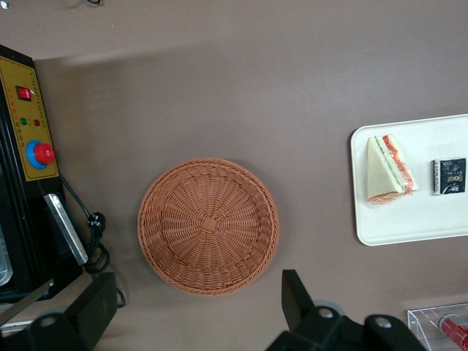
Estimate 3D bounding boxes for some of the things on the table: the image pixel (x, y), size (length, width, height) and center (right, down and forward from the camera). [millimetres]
- round wicker basket: [207, 227]; [283, 281, 56]; [-55, 109, 610] mm

